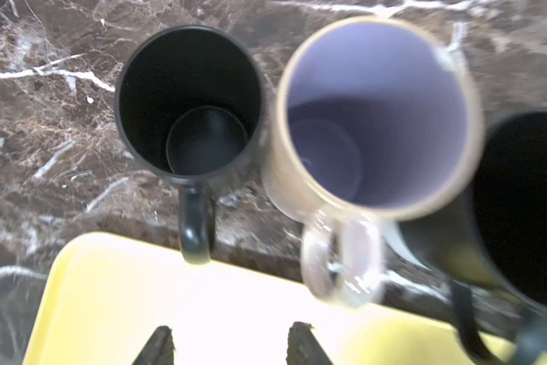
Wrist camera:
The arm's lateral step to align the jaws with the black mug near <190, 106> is 3.0cm to the left.
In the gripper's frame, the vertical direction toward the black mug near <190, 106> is up.
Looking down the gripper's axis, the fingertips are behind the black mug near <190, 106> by 17.2cm.
